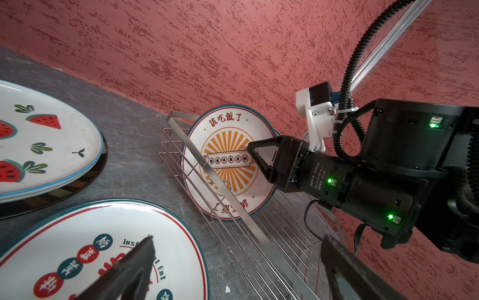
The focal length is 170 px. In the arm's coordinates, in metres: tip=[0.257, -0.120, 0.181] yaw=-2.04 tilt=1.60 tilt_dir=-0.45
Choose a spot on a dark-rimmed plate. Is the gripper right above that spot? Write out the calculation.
Dark-rimmed plate: pixel (65, 192)
Where the gripper would land: below the picture
Offset right in the picture ≈ -0.144 m
Offset up in the picture ≈ 0.100 m
Picture right, in the arm's axes = (cos(yaw), sin(yaw)) = (cos(-2.04), sin(-2.04)) = (-0.452, -0.892)
Picture up, in the arm's axes = (-sin(yaw), cos(yaw)) = (0.892, -0.452)
Move = offset right · picture right + offset up · picture up = -0.144 · (-0.452, -0.892) + 0.100 · (0.892, -0.452) = (0.154, 0.083) m
Goal = tip + move = (0.257, -0.120) + (0.154, 0.083) = (0.411, -0.037) m
Distance to move = √(0.154² + 0.083²) = 0.175 m
Lined up (within 0.02 m)? 0.175 ≥ 0.02, so no
